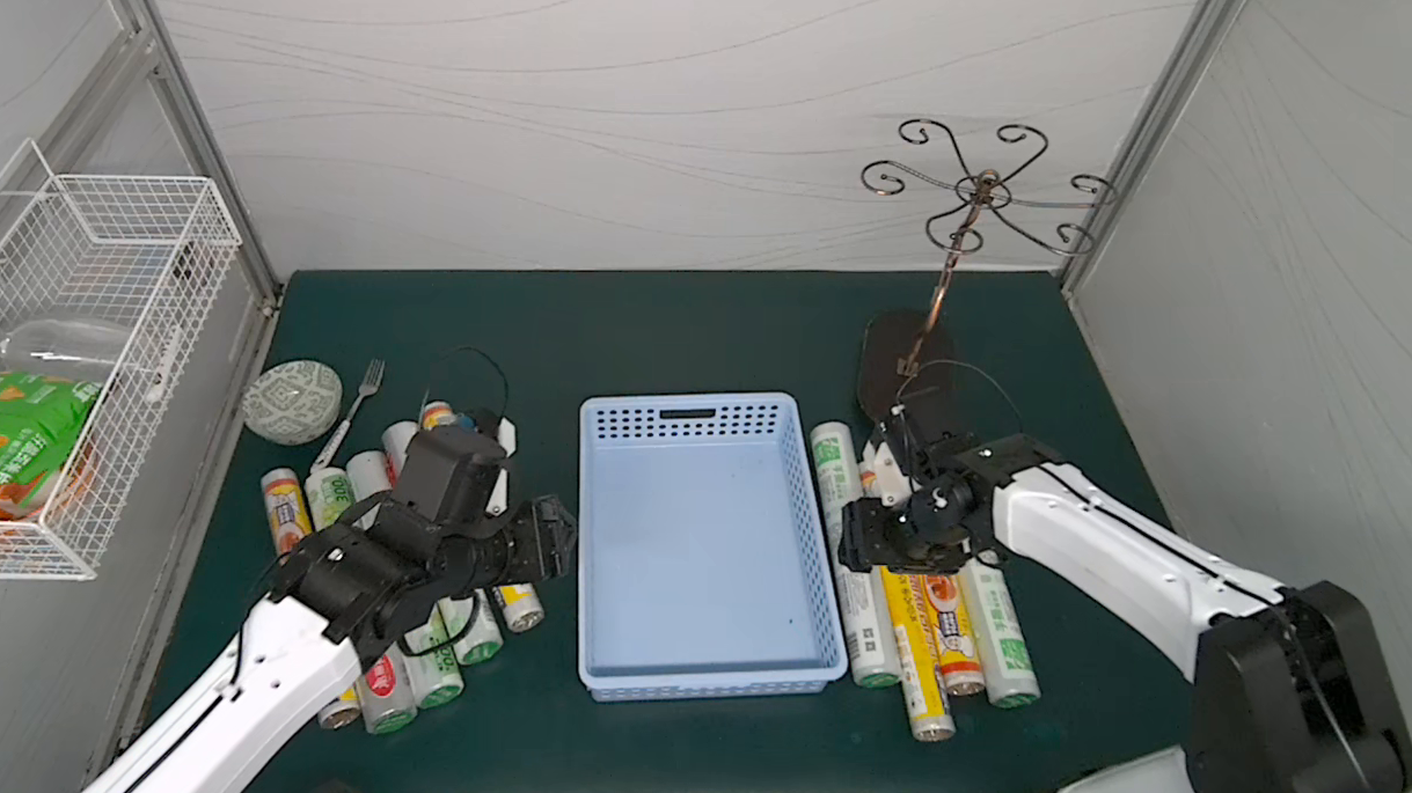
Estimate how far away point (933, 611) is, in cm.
88.8
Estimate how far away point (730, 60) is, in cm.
99.7
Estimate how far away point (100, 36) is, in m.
0.89
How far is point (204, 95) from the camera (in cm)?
102.4
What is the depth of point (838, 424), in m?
1.02
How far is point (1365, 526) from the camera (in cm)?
77.7
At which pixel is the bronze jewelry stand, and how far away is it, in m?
(907, 353), 1.096 m
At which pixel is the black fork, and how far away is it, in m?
(377, 369), 1.114 m
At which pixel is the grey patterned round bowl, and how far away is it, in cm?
(286, 403), 106.4 cm
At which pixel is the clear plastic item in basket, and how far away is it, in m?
(67, 347), 0.637 m
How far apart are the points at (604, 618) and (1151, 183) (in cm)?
89.3
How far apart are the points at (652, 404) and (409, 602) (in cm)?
51.1
